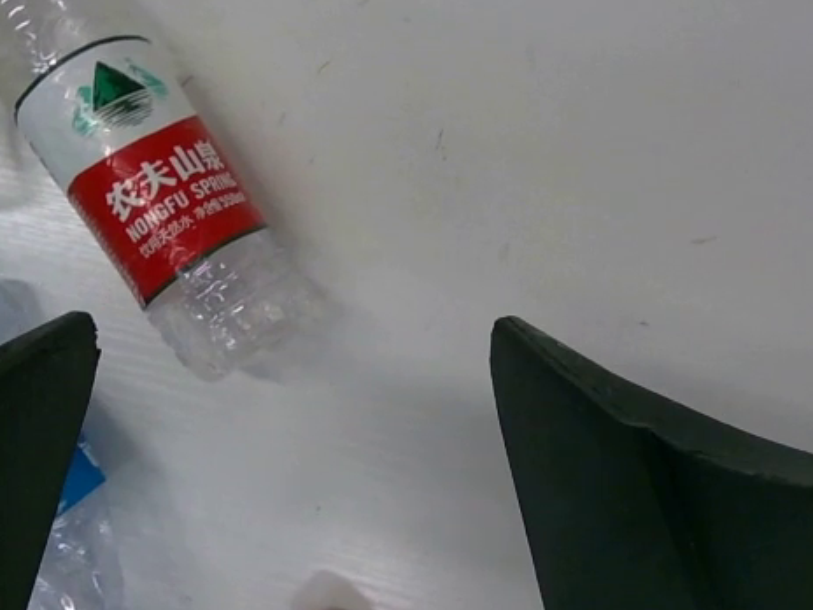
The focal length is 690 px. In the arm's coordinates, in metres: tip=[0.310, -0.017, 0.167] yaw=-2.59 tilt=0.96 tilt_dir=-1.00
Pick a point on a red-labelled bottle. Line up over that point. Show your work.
Red-labelled bottle: pixel (135, 177)
Going straight down, the gripper lands at: (313, 316)
Error right in the image ≈ -0.062 m
Error up in the image ≈ 0.051 m
Image right, in the arm's axes = (cos(yaw), sin(yaw)) = (cos(-2.59), sin(-2.59)) = (-0.852, -0.524)
Image up, in the arm's axes = (-sin(yaw), cos(yaw)) = (0.524, -0.852)
Move = error right × image right + error up × image up = -0.062 × (-0.852, -0.524) + 0.051 × (0.524, -0.852) = (0.080, -0.011) m
New position = tip + move = (0.310, -0.017) + (0.080, -0.011) = (0.390, -0.028) m
Distance to move = √(0.080² + (-0.011)²) = 0.081 m
Already lined up (within 0.02 m)? 0.081 ≥ 0.02, so no
